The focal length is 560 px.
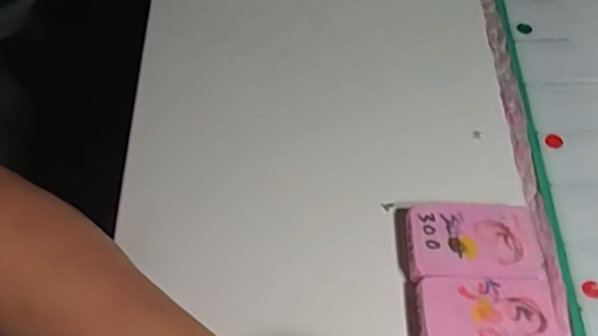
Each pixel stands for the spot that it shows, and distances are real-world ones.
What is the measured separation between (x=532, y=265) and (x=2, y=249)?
28.1cm

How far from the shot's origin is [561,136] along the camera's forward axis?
14.55 inches

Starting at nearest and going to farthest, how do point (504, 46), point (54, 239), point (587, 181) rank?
point (54, 239) < point (587, 181) < point (504, 46)

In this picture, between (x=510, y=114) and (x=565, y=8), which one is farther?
(x=565, y=8)

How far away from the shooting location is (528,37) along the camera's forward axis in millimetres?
410

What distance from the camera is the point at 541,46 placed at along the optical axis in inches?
16.05

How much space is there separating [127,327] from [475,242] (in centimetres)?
19.4

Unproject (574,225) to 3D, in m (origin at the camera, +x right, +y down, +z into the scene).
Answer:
(0.160, 0.034, 0.339)

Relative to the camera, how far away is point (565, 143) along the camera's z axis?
0.37 meters

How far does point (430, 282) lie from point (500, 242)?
4.7cm

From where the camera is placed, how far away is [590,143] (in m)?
0.37

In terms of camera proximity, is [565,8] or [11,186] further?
[565,8]

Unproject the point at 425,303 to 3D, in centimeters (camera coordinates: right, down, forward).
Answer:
(6.8, 7.3, 30.7)

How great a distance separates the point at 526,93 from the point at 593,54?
0.06 metres

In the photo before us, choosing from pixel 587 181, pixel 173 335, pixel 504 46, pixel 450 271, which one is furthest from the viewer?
pixel 504 46

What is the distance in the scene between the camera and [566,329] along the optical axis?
31.2 centimetres

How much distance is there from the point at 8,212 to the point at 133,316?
3.70 inches

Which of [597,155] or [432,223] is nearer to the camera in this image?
[432,223]

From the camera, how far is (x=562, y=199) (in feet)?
1.15

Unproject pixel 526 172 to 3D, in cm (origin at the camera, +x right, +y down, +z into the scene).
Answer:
(14.3, 0.3, 36.5)

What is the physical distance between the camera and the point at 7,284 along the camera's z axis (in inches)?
10.44

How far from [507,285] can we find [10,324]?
263 mm

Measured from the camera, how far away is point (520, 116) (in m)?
0.38
